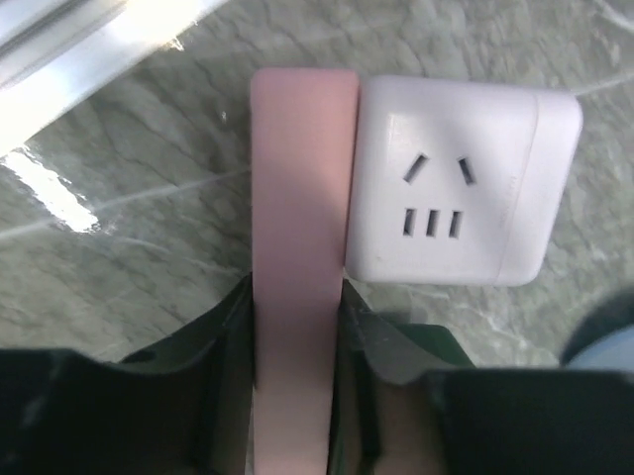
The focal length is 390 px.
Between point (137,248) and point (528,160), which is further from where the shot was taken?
point (137,248)
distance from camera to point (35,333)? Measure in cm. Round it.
14 cm
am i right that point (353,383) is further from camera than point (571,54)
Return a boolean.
false
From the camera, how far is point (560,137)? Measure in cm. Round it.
9 cm
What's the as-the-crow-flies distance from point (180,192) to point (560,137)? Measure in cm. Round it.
12 cm
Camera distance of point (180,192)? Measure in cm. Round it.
14 cm
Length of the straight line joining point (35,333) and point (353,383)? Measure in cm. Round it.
12 cm
